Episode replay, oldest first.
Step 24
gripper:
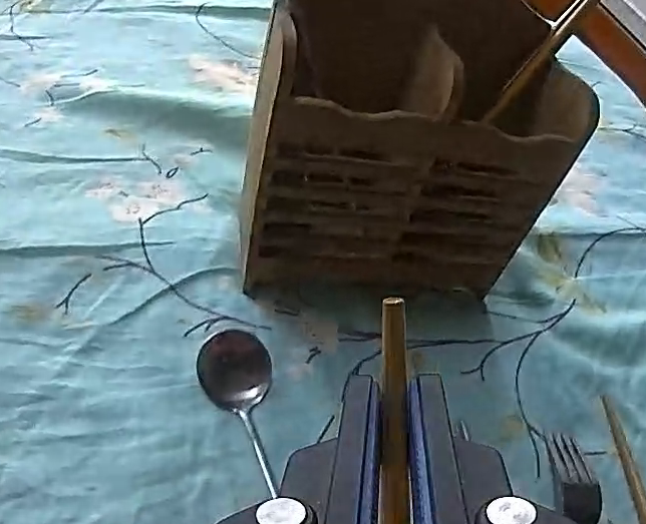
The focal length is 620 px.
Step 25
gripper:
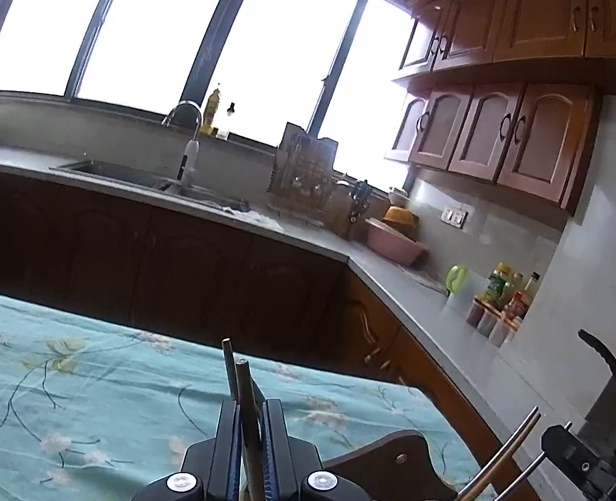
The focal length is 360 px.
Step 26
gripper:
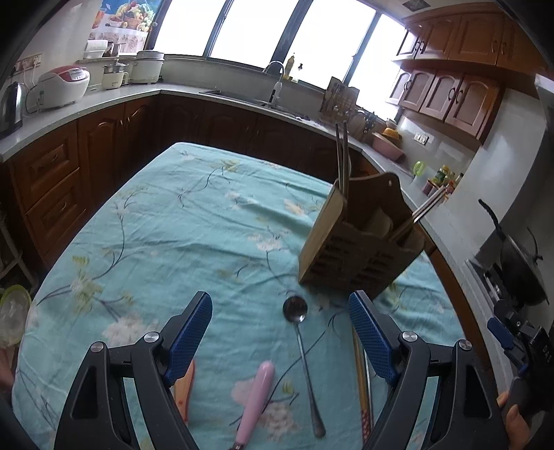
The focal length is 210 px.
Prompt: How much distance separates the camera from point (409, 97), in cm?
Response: 132.3 cm

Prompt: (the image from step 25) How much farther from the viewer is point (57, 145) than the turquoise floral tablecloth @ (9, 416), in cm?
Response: 136.8 cm

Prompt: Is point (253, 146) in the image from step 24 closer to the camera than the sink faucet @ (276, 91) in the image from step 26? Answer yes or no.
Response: Yes

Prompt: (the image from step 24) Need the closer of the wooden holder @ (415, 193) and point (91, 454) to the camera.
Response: Point (91, 454)

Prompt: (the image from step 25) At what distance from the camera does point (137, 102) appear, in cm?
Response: 179.2 cm

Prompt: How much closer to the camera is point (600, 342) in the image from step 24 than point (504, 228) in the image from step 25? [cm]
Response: 105.1 cm

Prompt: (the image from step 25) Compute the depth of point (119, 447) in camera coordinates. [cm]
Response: 28.6 cm

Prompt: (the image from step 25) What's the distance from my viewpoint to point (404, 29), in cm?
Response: 203.4 cm

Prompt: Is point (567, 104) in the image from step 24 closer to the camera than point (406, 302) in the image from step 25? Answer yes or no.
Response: Yes

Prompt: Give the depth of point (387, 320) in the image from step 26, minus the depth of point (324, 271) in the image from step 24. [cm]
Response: -27.0 cm

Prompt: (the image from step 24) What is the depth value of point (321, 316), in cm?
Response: 35.4 cm

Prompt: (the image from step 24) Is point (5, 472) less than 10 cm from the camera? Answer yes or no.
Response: No

